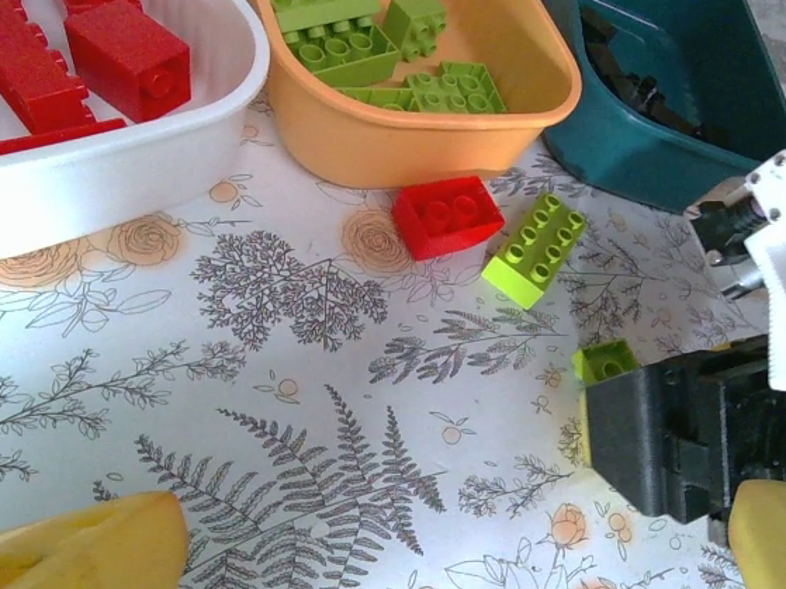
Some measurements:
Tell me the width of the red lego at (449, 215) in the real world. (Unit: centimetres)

3.6 cm

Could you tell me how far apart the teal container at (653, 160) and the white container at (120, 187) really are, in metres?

0.272 m

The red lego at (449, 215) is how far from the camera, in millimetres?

274 mm

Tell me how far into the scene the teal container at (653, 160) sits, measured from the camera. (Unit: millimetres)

318 mm

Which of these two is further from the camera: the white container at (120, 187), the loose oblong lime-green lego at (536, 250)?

the loose oblong lime-green lego

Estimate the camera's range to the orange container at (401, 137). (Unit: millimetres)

245 mm

